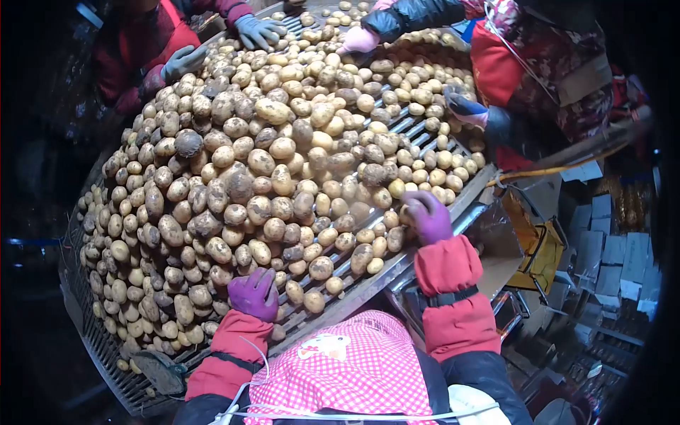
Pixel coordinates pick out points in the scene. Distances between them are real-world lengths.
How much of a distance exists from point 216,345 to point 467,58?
1144 mm

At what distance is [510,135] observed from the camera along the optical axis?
385 millimetres

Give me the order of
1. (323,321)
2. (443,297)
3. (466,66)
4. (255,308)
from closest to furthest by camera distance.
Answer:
(443,297) → (255,308) → (323,321) → (466,66)

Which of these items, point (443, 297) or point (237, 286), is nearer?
point (443, 297)

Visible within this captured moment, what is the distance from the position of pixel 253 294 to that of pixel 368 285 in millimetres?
240

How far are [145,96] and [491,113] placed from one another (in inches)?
42.54

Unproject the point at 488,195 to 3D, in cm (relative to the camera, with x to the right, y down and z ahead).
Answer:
(40.2, -5.7, 47.5)

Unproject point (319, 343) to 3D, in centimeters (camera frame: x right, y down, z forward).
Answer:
(-2.2, 17.0, 25.8)

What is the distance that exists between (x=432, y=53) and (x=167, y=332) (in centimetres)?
118.5

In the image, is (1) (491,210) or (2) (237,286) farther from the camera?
(1) (491,210)

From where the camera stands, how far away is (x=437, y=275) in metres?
0.32

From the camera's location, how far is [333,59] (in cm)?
48.1

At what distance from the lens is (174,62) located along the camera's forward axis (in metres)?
0.34

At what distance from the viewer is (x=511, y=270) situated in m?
0.50

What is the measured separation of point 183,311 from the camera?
38.8 cm

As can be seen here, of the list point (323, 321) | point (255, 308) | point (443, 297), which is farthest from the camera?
point (323, 321)

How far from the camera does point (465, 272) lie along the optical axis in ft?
0.99

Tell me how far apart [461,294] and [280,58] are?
733 mm

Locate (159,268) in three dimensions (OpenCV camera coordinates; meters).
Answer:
(-0.417, 0.123, 0.379)

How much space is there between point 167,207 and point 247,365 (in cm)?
36.1

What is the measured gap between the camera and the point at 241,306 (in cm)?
38.8

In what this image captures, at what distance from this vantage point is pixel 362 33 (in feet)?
1.37
